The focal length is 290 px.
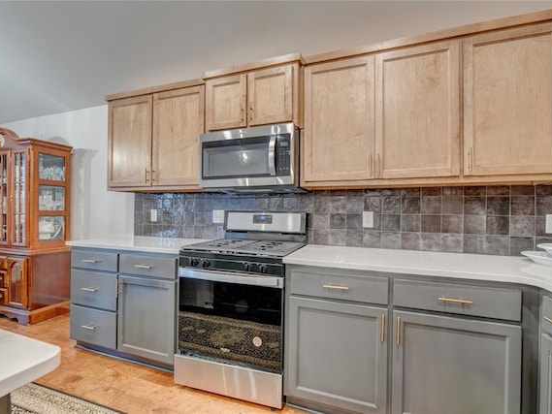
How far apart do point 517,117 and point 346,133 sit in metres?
0.93

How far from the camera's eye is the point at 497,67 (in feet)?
5.19

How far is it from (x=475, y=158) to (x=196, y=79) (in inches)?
81.3

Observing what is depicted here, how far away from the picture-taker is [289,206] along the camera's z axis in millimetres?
2404

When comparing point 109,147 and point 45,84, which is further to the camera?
point 45,84

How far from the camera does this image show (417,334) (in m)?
1.46

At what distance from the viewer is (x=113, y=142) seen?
271 cm

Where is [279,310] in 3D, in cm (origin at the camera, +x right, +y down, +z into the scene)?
(3, 62, 175)

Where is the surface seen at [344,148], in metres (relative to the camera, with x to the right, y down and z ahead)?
(0.46, -0.39, 1.93)

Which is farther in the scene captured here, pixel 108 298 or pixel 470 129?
pixel 108 298

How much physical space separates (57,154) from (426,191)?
12.4 feet

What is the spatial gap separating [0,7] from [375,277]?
3530mm

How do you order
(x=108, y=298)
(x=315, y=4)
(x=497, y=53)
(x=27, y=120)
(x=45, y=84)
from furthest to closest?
(x=27, y=120) → (x=45, y=84) → (x=108, y=298) → (x=315, y=4) → (x=497, y=53)

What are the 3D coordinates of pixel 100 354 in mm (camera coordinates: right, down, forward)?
(-1421, 1198, 2427)

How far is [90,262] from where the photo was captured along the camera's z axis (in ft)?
7.82

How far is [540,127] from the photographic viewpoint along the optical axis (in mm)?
1503

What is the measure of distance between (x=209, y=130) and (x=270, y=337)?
1554mm

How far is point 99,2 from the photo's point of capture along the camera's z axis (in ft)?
7.33

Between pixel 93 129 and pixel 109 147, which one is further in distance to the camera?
pixel 93 129

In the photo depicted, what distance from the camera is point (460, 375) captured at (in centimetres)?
138

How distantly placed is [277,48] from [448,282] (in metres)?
2.04

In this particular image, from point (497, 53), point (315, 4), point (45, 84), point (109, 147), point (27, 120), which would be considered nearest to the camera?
point (497, 53)

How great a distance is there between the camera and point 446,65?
168 centimetres
